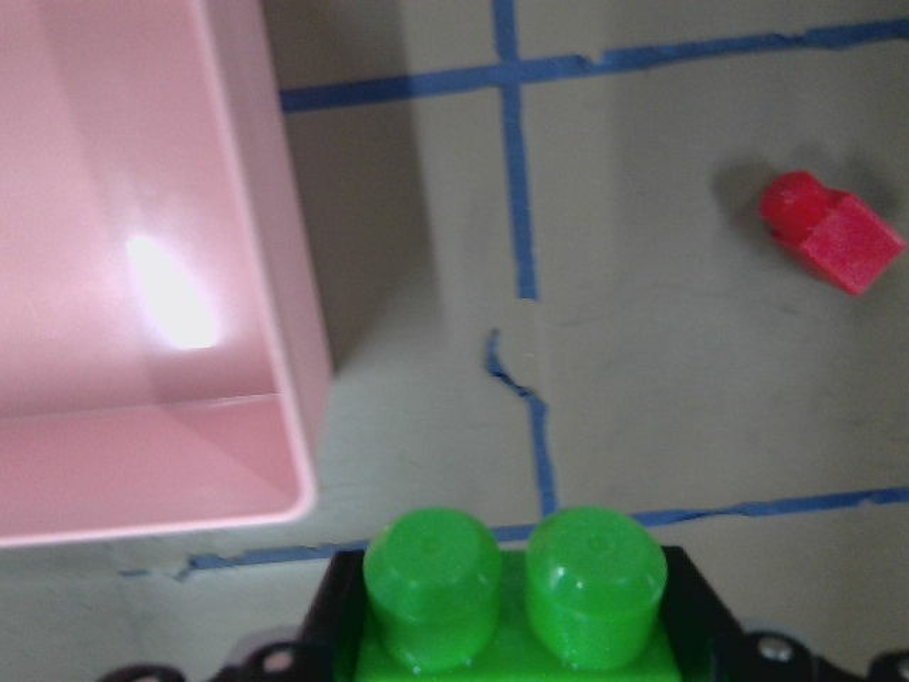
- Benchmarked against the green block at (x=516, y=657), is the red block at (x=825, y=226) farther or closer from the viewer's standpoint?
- farther
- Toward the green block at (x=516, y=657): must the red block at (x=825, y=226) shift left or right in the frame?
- left
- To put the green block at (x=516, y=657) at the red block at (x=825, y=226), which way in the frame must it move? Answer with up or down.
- up
